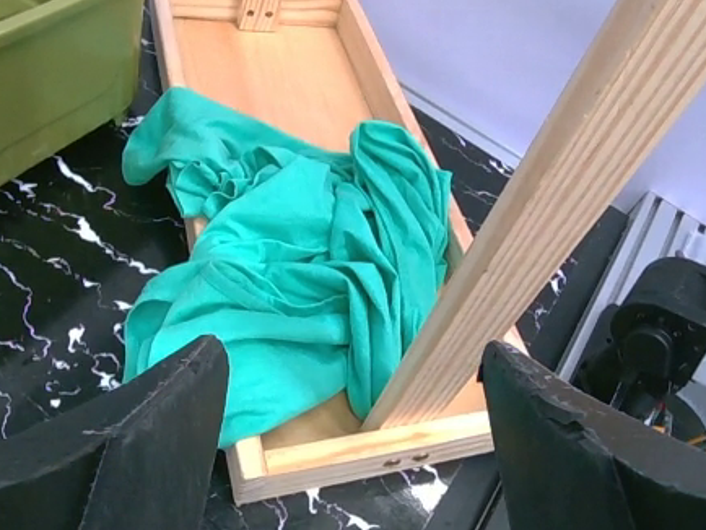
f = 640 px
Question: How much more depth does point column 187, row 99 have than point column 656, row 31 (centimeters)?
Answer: By about 38.0 centimeters.

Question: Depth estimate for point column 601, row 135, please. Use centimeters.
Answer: About 23.2 centimeters from the camera.

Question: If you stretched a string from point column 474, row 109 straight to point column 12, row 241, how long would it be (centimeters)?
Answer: 57.3 centimeters or so.

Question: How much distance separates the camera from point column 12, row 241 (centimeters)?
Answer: The camera is 51.0 centimeters from point column 12, row 241.

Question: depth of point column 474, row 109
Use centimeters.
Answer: Its depth is about 83.6 centimeters.

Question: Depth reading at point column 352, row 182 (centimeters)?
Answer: Its depth is about 56.7 centimeters.

